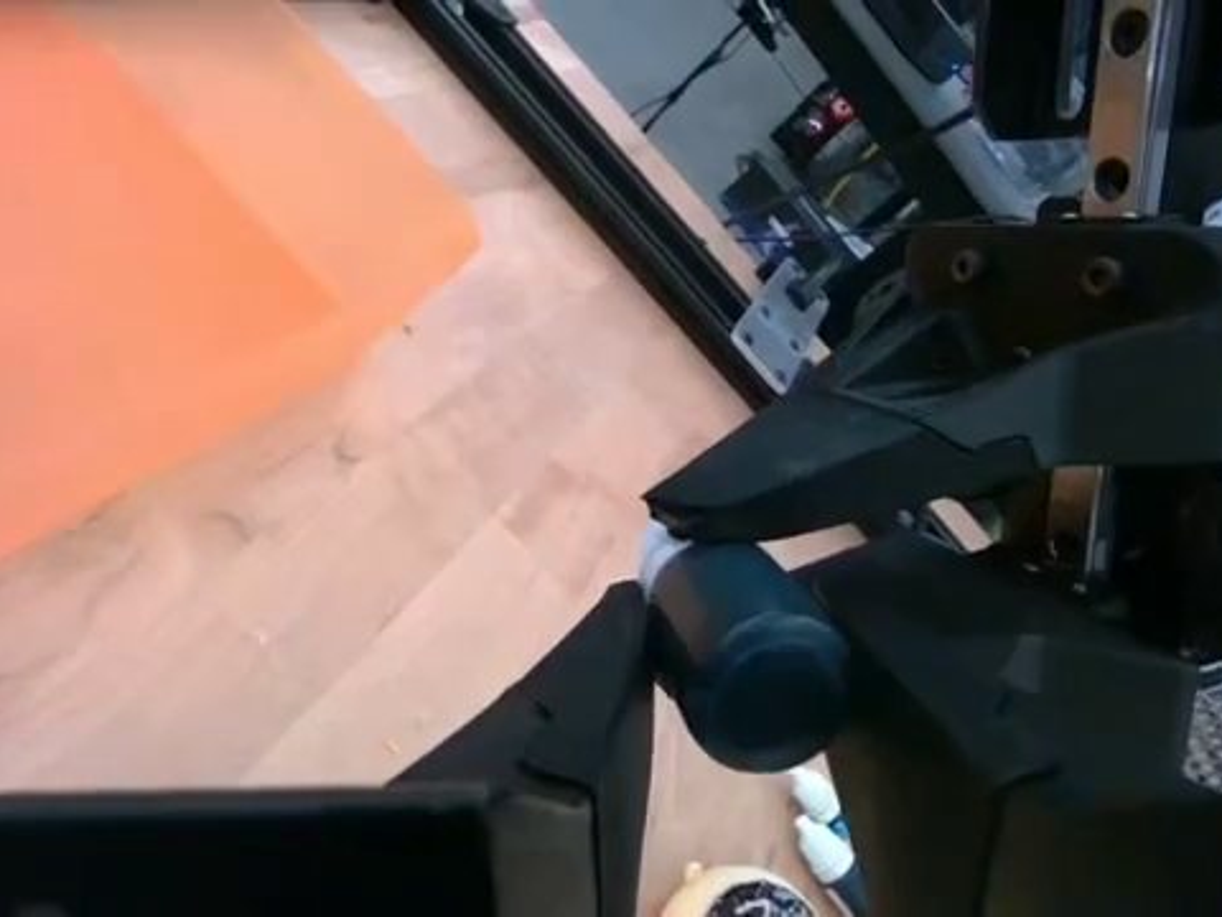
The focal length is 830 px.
The small dark tube — how wide is it in reality?
Options: 1.9 cm | 0.9 cm
1.9 cm

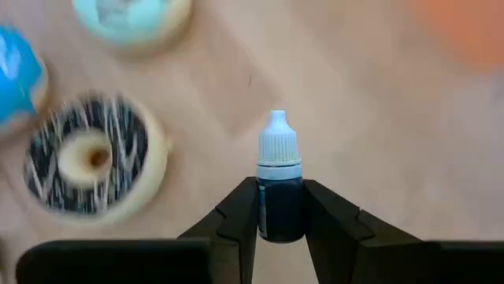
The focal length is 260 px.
The small dark bottle — how wide is it in reality? I need it in centimeters.
1.6 cm

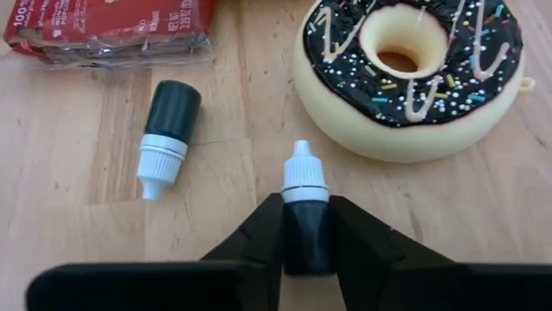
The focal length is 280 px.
The small bottle — how wide is it in reality? I need it in centimeters.
1.4 cm

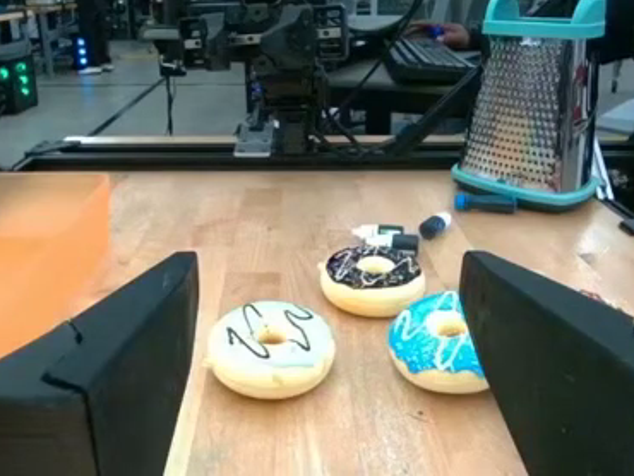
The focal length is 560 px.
The donuts — how wide is it in reality?
Options: 8.1 cm | 13.4 cm
8.1 cm

